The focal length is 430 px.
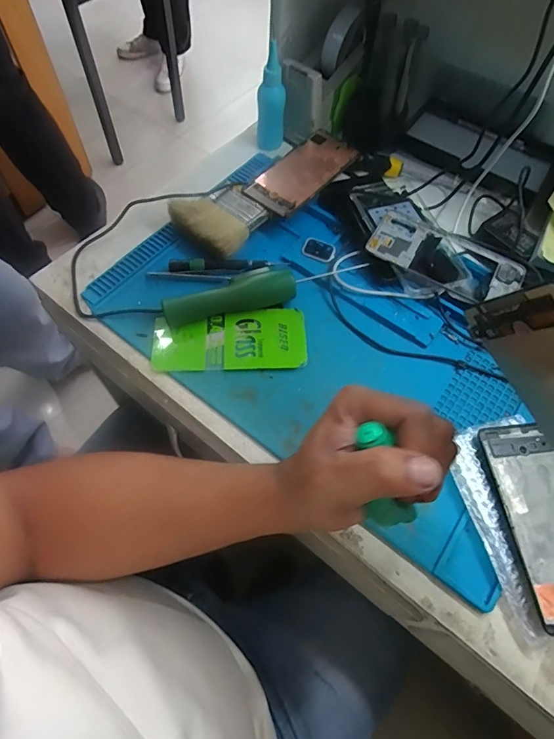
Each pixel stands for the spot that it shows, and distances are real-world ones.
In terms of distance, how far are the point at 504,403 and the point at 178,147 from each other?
5.678 ft

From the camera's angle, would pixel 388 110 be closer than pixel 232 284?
No

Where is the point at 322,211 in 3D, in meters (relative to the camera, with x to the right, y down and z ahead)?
(0.055, -0.190, 0.512)

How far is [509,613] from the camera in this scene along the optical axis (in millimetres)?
334

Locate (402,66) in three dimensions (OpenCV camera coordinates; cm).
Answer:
(14.6, -35.3, 49.8)

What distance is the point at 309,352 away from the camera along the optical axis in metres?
0.431

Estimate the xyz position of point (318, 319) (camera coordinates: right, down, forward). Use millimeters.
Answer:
(44, -52, 449)

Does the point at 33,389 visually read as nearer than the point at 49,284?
No

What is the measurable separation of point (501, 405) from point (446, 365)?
6.4 centimetres

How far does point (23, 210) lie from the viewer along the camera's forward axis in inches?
56.07

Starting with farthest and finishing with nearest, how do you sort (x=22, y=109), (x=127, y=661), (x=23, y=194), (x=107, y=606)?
(x=23, y=194), (x=22, y=109), (x=107, y=606), (x=127, y=661)

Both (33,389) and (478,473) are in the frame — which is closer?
(478,473)

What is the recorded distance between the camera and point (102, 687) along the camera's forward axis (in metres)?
0.255

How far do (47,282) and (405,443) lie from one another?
0.412 metres

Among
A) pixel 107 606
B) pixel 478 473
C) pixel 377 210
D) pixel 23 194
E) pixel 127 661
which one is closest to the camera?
pixel 127 661

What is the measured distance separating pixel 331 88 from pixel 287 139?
81 mm

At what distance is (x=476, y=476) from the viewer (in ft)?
1.218

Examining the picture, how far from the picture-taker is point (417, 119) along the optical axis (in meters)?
0.596

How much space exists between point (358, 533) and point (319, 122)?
49.9 centimetres

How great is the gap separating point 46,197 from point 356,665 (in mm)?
1538

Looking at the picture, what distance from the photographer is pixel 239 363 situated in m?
0.420

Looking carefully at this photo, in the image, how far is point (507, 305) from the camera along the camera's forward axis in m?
0.230

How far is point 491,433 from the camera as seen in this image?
0.385 metres
